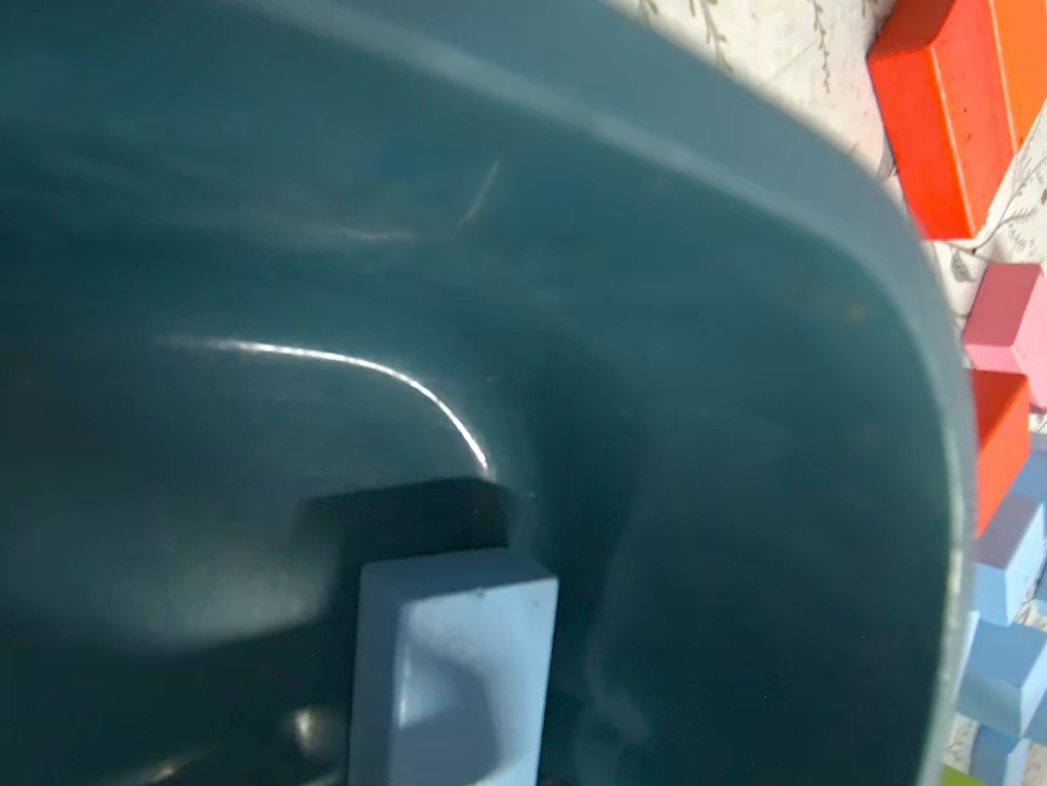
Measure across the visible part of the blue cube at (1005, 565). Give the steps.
True span: about 4.2 cm
Edges: (986, 620), (1029, 497)
Span in the image = sqrt((1029 - 986)^2 + (620 - 497)^2) = 130 px
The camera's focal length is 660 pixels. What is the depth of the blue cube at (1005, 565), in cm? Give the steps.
Distance = focal length * true span / span in the image = 660 * 4.2 / 130 = 21.3 cm
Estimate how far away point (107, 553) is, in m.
0.08
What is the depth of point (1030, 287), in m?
0.20
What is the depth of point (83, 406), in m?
0.07
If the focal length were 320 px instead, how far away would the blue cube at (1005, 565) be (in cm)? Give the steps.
Distance = focal length * true span / span in the image = 320 * 4.2 / 130 = 10.3 cm
